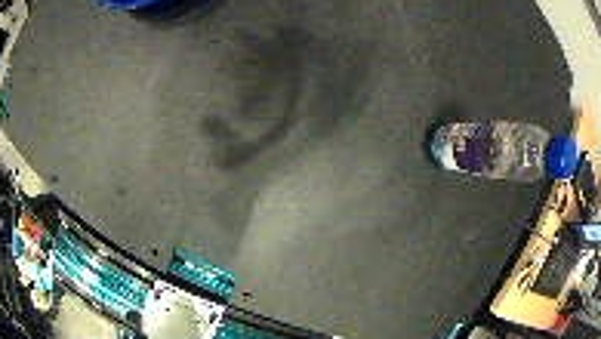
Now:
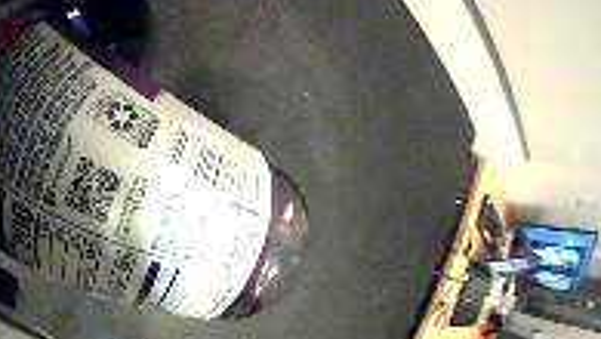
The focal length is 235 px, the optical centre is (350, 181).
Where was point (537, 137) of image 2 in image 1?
out of view
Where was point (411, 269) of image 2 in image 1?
[502, 218]
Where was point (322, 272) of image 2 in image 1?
[408, 198]
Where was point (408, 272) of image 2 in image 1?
[498, 221]
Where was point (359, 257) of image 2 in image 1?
[449, 188]
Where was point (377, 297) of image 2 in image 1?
[465, 239]
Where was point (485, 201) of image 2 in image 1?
[582, 157]
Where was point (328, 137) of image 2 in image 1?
[417, 54]
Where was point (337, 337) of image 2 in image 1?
[417, 276]
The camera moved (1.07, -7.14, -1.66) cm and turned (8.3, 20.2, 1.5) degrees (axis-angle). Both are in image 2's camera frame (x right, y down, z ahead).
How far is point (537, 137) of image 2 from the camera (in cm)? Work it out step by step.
Match in image 1: out of view, so can't triangulate
Estimated depth ≈ 68.4 cm
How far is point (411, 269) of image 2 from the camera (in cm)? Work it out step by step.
Match in image 1: (502, 218)
Lens distortion: too large to triangulate
Estimated depth ≈ 51.0 cm
